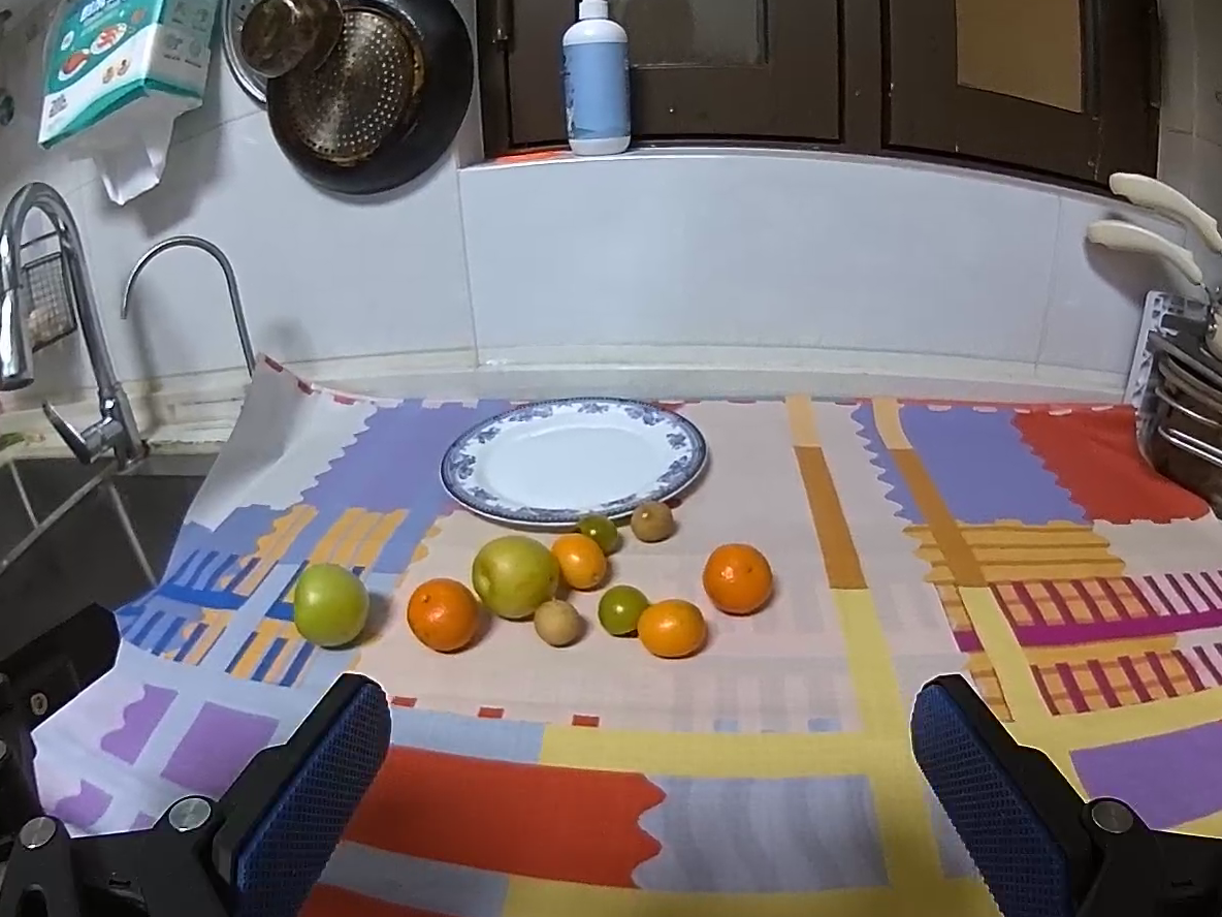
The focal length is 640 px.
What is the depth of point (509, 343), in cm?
62.1
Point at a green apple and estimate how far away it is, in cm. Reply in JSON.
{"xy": [331, 604], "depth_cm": 32.7}
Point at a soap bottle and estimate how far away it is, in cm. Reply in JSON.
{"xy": [597, 78], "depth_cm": 48.4}
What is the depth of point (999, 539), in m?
0.420
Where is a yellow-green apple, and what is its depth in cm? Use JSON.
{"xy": [516, 576], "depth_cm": 34.8}
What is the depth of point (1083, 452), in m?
0.524
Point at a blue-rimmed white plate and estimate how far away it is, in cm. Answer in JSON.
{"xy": [575, 459], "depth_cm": 53.5}
